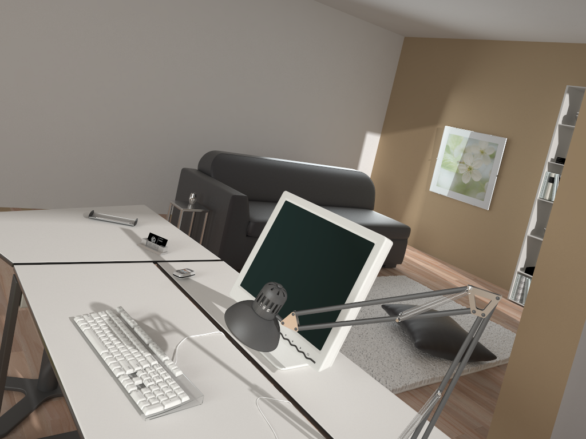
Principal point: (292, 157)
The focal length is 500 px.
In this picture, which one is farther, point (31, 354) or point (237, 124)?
point (237, 124)

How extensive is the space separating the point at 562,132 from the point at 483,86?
1.17m

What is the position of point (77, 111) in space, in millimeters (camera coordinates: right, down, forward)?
(-1940, -410, 4534)

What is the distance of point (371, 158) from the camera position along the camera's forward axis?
22.7ft

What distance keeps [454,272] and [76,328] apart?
16.0 feet

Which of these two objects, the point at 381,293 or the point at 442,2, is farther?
the point at 442,2

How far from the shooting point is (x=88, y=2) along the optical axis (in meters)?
4.40

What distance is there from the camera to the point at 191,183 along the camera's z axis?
169 inches

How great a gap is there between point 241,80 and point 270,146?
34.6 inches

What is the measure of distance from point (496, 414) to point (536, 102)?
3808 mm

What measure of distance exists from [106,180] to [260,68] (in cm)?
201

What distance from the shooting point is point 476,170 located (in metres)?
5.70

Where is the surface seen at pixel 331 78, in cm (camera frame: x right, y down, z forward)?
(48, -97, 620)

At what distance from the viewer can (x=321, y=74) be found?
20.0 feet

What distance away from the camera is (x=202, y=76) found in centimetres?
518

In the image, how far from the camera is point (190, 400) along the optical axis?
1131 mm

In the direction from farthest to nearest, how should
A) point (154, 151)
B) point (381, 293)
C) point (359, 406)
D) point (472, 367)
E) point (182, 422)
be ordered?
point (154, 151), point (381, 293), point (472, 367), point (359, 406), point (182, 422)

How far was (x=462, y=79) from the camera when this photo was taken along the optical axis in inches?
237

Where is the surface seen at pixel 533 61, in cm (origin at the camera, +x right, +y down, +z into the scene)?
(256, -102, 536)

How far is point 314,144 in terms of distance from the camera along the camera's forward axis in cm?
627

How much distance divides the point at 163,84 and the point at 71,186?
4.23 ft

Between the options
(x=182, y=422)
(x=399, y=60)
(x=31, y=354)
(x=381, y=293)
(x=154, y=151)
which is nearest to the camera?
(x=182, y=422)

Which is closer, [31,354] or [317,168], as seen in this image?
[31,354]
